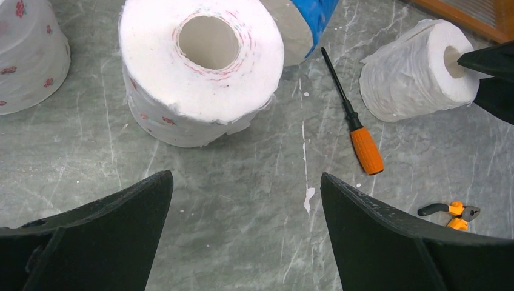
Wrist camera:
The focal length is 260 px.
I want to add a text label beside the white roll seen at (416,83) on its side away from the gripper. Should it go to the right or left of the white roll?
right
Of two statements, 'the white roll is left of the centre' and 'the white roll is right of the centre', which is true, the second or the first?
the second
